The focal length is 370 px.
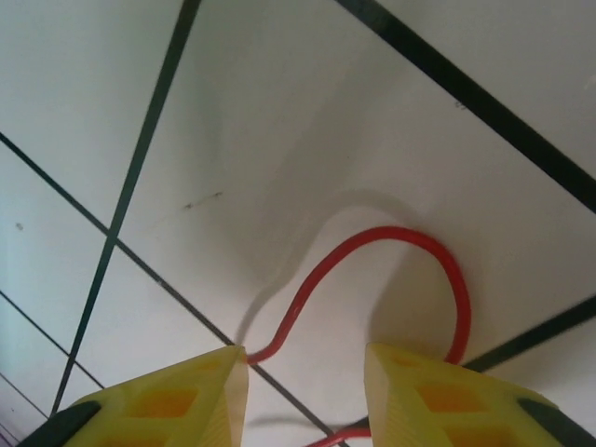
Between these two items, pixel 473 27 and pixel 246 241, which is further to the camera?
pixel 246 241

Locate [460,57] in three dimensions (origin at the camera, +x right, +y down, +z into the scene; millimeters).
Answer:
(27, -29, 61)

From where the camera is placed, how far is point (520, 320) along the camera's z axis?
7.6 cm

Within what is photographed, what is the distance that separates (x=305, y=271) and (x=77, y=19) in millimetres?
86

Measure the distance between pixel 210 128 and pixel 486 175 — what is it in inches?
2.41

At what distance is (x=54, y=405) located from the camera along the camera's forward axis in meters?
0.225

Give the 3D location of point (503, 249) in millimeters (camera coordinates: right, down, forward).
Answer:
(40, 4, 72)

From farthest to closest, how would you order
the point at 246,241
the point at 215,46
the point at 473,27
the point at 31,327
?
the point at 31,327 → the point at 246,241 → the point at 215,46 → the point at 473,27

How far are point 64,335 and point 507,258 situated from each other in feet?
0.623

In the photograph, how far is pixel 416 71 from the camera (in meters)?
0.065

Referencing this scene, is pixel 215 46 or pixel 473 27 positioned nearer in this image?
pixel 473 27

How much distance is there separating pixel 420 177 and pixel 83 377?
0.197 m

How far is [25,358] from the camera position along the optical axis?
21.0cm

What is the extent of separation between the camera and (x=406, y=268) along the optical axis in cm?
8.2

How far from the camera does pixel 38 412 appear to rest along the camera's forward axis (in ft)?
0.803

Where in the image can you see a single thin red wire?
(391,233)

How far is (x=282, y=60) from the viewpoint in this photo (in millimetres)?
74

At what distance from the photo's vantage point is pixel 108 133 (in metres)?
0.104
